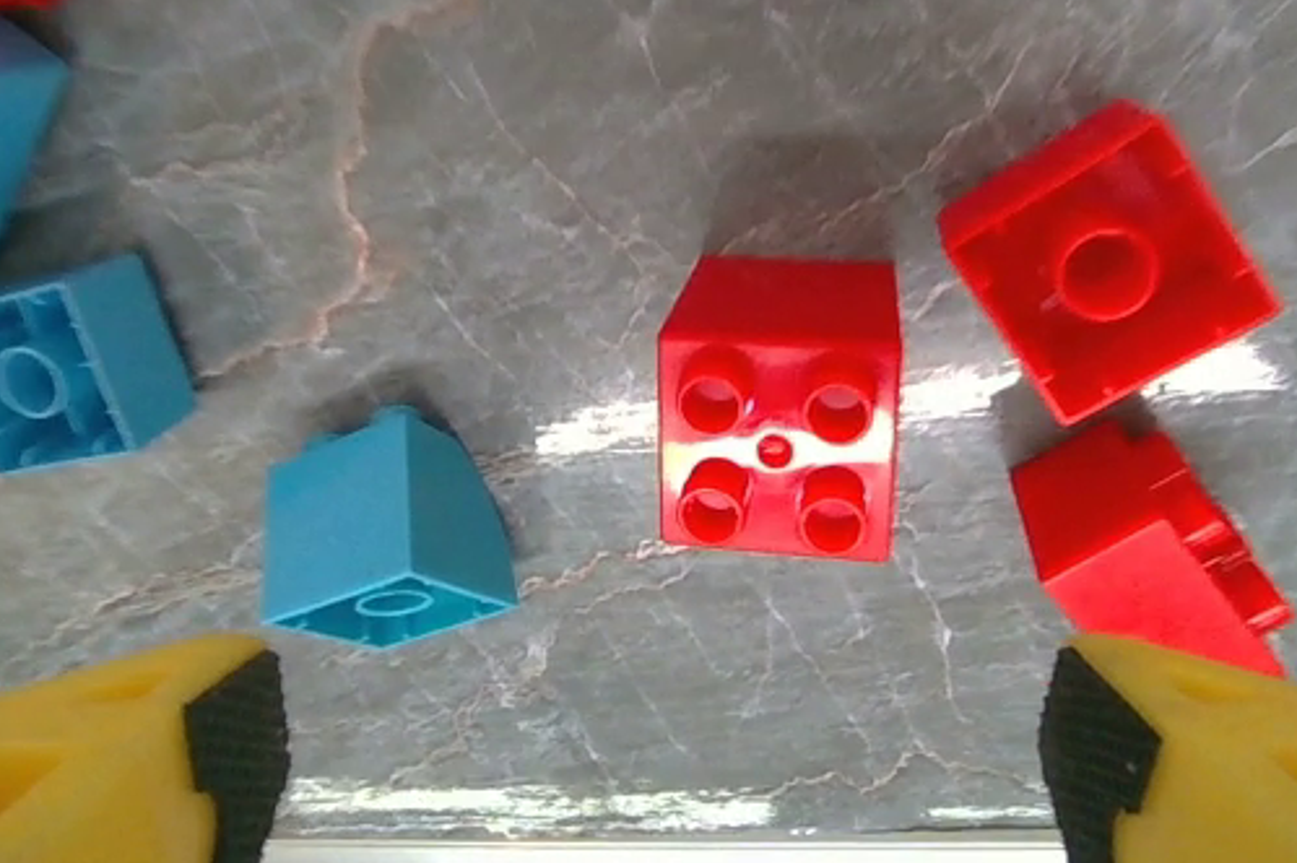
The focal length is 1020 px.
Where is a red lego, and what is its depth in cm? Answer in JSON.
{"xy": [1098, 248], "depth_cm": 13.7}
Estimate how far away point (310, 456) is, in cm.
18.1
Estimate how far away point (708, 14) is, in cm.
15.5
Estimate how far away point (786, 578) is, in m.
0.184
